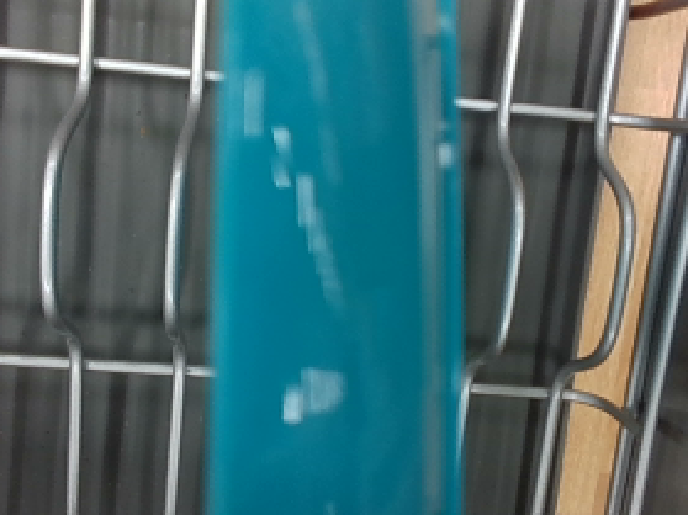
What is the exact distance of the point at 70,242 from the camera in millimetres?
246

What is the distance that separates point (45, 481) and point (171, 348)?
0.062 meters

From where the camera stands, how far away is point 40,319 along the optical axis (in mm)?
249

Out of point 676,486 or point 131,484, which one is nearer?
point 676,486

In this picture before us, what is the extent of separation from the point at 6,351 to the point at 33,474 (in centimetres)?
4.3

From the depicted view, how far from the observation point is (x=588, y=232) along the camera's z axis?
0.840 ft

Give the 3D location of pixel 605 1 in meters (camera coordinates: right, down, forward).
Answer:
(0.085, -0.083, 0.247)

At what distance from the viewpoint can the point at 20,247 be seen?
0.803ft

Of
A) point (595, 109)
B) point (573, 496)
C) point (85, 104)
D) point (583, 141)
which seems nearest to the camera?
point (85, 104)

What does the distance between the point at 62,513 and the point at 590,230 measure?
20.2 centimetres

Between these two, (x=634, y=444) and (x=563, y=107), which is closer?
(x=634, y=444)

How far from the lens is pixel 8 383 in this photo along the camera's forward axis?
0.250 m

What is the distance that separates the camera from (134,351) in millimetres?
252

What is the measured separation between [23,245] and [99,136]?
0.043 meters

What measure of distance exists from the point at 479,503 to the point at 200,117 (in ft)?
0.541

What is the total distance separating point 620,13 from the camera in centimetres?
22.6

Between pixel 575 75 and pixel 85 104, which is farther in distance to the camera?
pixel 575 75

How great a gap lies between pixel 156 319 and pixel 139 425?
37 mm

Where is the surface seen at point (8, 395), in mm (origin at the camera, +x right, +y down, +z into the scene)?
(-110, 46, 251)

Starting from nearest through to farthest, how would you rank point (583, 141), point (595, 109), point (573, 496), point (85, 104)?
1. point (85, 104)
2. point (595, 109)
3. point (583, 141)
4. point (573, 496)

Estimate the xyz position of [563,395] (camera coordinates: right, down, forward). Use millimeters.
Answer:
(72, 45, 247)

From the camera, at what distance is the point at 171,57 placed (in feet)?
0.782

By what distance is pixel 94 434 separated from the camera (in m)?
0.255
